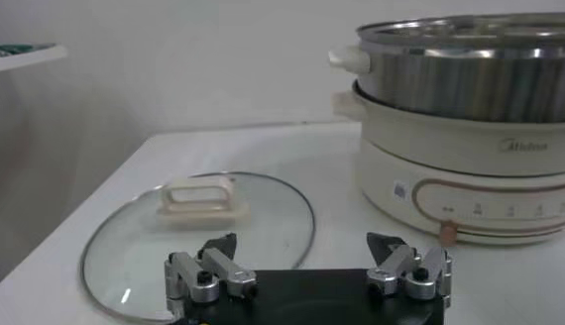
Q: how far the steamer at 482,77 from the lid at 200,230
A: 34.8 centimeters
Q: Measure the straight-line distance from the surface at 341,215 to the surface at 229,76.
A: 42.7 centimeters
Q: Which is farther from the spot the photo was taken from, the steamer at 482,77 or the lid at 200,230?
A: the lid
